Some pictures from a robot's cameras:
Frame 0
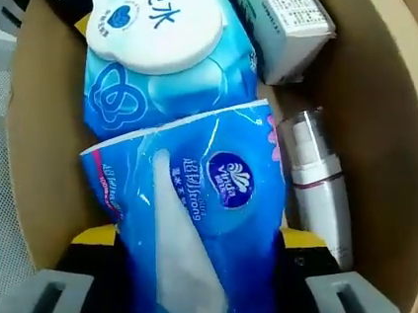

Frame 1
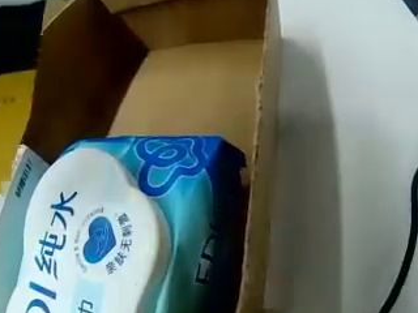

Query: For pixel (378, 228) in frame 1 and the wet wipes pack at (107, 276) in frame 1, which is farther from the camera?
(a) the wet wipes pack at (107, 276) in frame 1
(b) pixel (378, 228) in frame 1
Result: b
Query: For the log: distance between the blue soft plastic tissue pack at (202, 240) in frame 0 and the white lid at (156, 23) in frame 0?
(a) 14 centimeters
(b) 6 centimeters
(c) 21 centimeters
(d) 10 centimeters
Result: d
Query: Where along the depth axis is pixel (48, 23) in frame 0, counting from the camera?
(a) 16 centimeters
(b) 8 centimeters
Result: b
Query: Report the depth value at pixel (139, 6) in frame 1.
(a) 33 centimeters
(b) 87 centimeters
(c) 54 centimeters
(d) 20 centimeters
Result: d
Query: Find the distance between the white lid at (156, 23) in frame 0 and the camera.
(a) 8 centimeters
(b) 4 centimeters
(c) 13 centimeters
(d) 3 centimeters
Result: a
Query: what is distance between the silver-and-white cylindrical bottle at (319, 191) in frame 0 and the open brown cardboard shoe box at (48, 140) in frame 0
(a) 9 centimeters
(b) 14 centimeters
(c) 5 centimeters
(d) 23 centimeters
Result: b
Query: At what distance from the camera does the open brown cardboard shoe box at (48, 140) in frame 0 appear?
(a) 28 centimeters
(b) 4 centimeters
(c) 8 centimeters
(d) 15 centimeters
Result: c
